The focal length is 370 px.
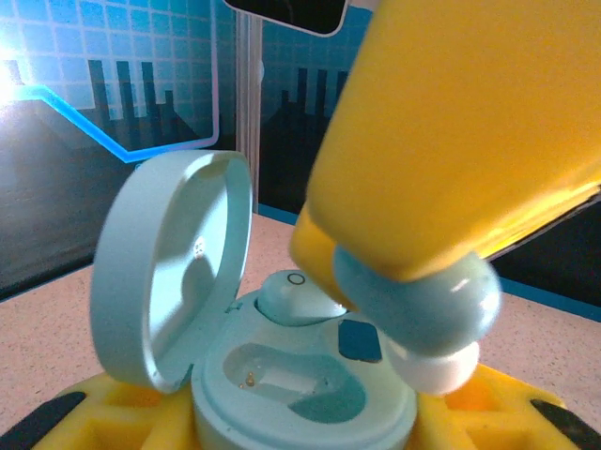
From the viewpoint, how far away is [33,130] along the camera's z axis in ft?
1.570

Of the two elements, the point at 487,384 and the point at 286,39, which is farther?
the point at 286,39

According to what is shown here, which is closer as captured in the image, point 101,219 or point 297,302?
point 297,302

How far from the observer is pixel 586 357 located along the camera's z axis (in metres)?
0.445

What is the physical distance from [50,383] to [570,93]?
0.462 metres

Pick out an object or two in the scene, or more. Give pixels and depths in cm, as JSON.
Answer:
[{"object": "seated earbud", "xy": [293, 298], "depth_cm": 8.1}, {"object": "lid", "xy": [175, 262], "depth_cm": 7.7}, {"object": "empty well", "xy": [281, 381], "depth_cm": 6.5}, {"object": "pale blue charging case", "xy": [214, 404], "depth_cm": 5.4}, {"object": "pale blue earbud", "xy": [422, 302], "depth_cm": 4.1}]

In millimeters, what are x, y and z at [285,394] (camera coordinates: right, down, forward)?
(-3, 29, 62)

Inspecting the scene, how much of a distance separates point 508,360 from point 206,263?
462mm

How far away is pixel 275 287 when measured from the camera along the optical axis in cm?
8.4

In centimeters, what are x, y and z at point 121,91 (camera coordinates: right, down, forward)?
(-27.9, -20.8, 56.5)

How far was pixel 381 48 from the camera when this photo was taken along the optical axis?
0.115 ft

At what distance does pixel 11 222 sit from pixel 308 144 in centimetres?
51.2

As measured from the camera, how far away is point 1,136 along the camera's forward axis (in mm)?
452

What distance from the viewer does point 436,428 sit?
55 mm

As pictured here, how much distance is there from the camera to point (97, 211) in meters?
0.583

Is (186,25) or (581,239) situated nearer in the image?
(581,239)

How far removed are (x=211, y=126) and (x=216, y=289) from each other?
0.697m

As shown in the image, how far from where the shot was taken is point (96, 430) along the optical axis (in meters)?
0.055
